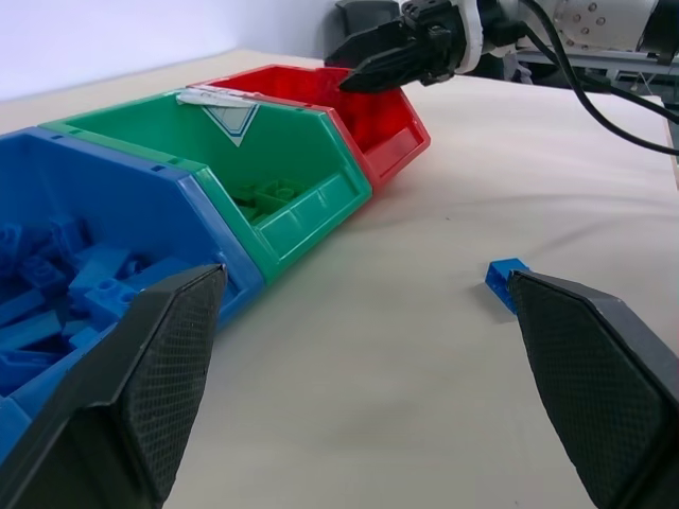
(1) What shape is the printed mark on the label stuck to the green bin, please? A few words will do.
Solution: A downward-pointing triangle
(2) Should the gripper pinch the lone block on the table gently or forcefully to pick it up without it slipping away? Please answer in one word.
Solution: Gently
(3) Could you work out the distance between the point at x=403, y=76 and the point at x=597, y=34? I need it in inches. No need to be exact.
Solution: 6
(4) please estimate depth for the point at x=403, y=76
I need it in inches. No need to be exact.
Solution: 13
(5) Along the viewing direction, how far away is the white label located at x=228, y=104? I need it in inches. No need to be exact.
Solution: 12
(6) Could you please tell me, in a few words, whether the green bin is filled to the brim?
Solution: No, it isn't full.
